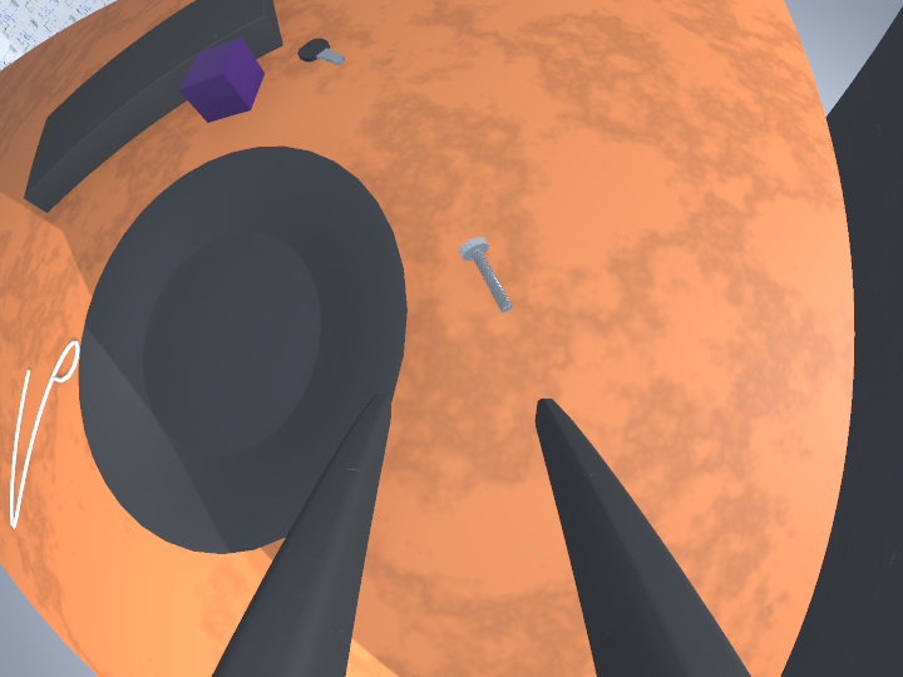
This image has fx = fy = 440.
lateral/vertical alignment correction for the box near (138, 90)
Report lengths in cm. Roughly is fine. left: 22 cm; up: 15 cm
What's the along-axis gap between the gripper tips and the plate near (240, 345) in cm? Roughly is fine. 6 cm
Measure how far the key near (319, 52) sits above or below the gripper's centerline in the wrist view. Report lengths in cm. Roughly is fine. up: 16 cm
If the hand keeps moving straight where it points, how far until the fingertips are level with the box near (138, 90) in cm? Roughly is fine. 15 cm
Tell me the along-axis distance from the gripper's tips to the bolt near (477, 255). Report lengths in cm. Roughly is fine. 6 cm
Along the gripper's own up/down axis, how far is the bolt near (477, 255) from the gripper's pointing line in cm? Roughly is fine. up: 4 cm
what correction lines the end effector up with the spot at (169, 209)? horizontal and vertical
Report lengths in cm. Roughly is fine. left: 16 cm; up: 6 cm
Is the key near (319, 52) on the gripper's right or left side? left
